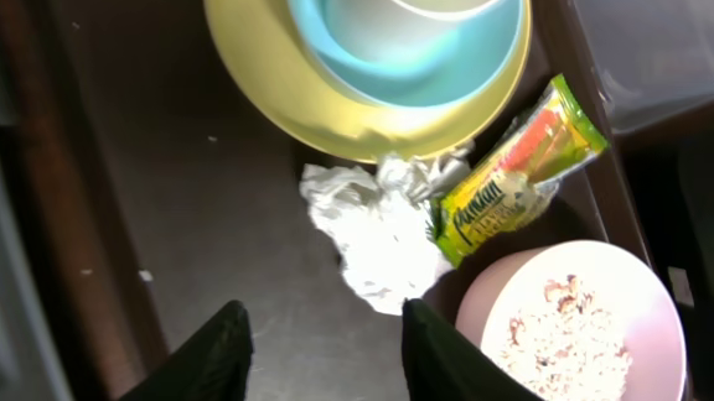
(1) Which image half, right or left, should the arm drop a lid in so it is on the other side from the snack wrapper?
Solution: left
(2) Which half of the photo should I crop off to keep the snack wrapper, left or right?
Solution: left
